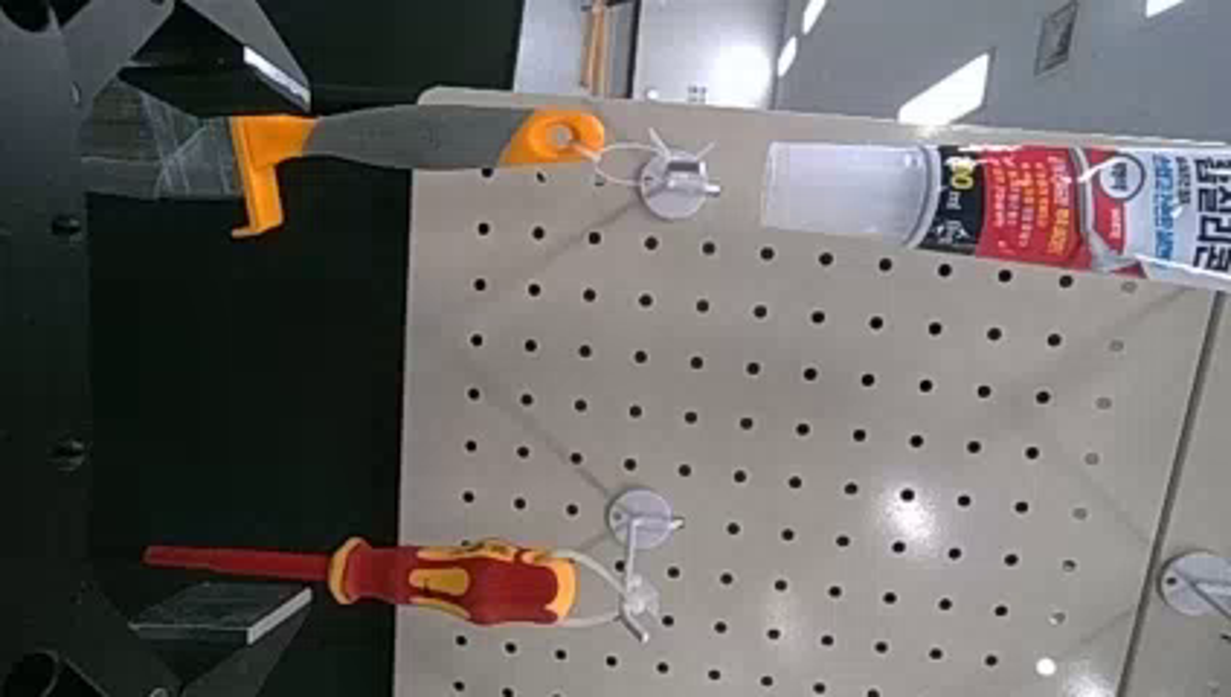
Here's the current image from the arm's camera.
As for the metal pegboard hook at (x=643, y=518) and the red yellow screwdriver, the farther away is the metal pegboard hook.
